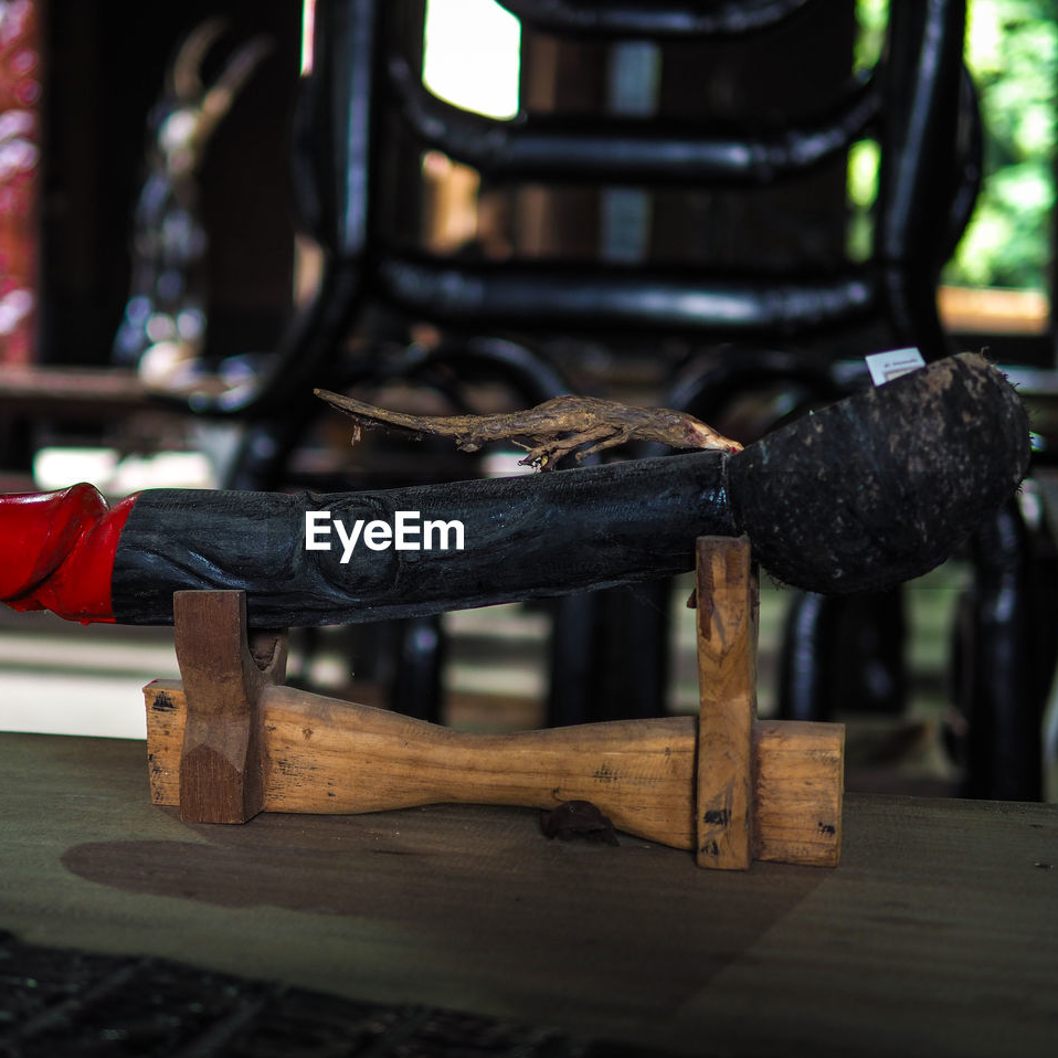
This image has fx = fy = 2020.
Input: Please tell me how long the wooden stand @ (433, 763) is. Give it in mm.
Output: That's around 316 millimetres.
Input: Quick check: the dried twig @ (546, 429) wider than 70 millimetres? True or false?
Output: False
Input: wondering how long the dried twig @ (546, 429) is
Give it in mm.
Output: Best guess, 198 millimetres.
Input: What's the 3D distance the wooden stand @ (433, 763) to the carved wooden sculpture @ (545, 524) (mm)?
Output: Somewhere around 126 millimetres.
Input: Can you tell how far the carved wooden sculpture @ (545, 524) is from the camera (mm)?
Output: Estimated at 909 millimetres.
